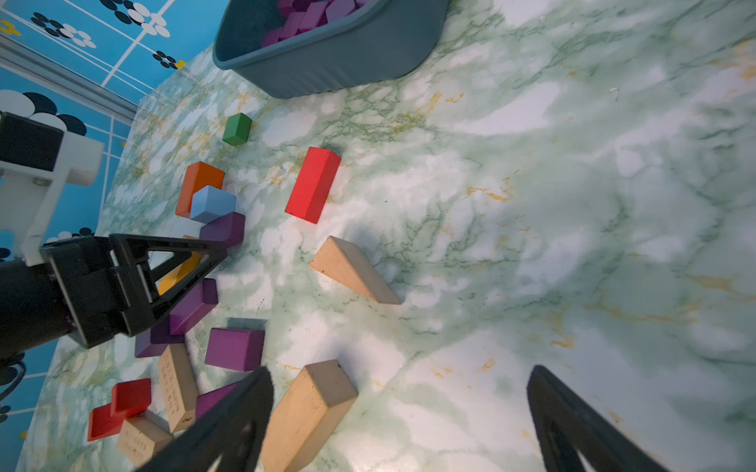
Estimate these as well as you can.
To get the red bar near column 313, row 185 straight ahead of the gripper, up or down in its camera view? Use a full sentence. Head up to aim at the red bar near column 313, row 185.
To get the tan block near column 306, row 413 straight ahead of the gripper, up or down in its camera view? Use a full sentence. Head down to aim at the tan block near column 306, row 413.
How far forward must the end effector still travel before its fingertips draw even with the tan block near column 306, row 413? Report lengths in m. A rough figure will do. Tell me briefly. Around 0.03 m to go.
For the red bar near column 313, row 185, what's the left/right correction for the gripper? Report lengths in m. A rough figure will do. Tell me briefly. Roughly 0.07 m to the left.
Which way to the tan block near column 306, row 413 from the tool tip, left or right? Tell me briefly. Left, that's it.
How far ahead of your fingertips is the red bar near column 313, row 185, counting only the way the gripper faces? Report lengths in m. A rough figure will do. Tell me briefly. That'd be 0.15 m.
